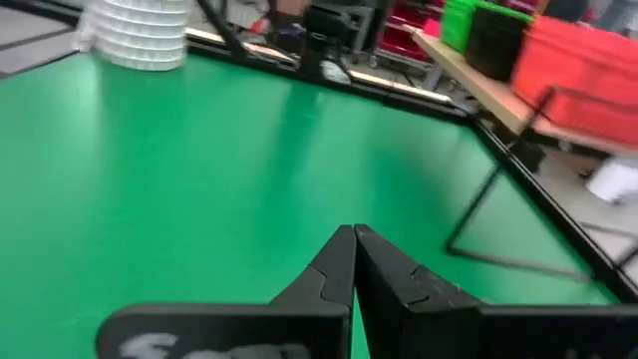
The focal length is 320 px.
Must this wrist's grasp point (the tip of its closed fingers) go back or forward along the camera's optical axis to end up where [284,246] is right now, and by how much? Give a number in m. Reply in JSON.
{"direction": "forward", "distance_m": 0.167}

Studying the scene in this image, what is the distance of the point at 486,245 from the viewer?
0.35m

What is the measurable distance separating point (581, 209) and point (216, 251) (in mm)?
3203

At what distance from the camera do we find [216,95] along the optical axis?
49.3 cm

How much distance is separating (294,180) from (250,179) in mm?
48

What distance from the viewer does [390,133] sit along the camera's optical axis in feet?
1.81

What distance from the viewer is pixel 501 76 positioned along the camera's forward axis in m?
0.37

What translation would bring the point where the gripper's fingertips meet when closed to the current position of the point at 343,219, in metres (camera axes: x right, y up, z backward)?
(0.012, -0.019, -0.217)

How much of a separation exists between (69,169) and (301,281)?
0.31 metres

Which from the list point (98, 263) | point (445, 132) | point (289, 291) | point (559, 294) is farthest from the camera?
point (445, 132)

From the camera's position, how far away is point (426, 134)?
1.944 feet

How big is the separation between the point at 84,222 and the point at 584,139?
400mm

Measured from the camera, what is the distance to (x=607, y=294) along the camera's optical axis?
0.34 meters

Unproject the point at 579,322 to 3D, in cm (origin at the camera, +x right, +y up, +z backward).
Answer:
(2.8, -1.5, -3.5)

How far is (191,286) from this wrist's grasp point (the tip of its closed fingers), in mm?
161

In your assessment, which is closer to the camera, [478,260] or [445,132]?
[478,260]

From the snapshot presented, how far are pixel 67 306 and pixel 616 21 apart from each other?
6.03 meters

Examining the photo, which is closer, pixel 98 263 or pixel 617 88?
pixel 98 263

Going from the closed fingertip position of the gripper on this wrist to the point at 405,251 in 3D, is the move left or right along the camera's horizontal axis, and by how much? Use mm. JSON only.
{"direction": "right", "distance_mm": 71}

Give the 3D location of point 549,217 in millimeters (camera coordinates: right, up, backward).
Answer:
(315, -48, -442)

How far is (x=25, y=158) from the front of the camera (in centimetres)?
28.0

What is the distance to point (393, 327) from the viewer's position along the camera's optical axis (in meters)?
0.07

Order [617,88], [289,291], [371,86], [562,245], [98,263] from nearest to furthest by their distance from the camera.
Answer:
[289,291] → [98,263] → [617,88] → [562,245] → [371,86]

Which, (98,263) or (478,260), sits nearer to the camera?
(98,263)

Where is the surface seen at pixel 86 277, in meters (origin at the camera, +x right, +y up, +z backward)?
(-0.153, -0.062, -0.208)

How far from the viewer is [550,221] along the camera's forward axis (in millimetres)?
438

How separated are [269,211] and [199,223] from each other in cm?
6.4
